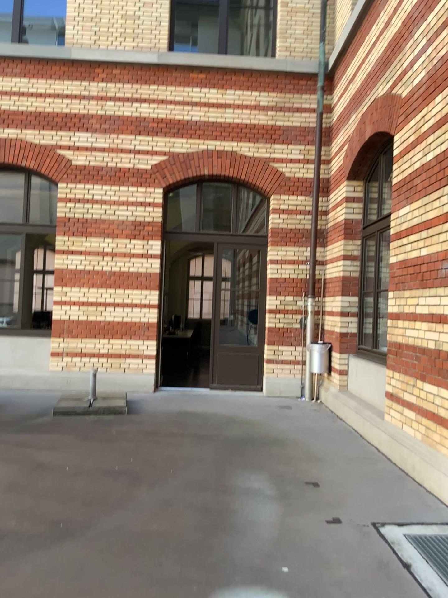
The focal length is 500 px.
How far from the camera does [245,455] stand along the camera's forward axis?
14.9ft

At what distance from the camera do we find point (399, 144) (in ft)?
15.3

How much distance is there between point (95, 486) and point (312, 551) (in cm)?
172

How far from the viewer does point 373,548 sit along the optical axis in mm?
2828

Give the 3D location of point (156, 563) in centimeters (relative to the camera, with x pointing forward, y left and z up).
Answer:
(265, 37, -142)

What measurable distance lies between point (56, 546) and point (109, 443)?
6.45 ft

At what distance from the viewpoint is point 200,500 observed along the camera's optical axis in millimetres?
3504

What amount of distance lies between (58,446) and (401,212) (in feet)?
12.7

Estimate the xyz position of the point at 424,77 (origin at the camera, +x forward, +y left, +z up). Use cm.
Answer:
(428, -173, 190)

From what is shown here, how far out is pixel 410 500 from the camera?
3.53 m

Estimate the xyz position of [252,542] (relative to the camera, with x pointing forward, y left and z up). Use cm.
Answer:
(291, -16, -144)

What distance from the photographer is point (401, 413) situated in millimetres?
4535

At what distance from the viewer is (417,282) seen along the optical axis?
431cm

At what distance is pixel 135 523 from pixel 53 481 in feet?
3.20

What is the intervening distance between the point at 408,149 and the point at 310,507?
10.5 feet

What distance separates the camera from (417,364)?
4.23 meters

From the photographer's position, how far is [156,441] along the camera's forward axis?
16.0ft
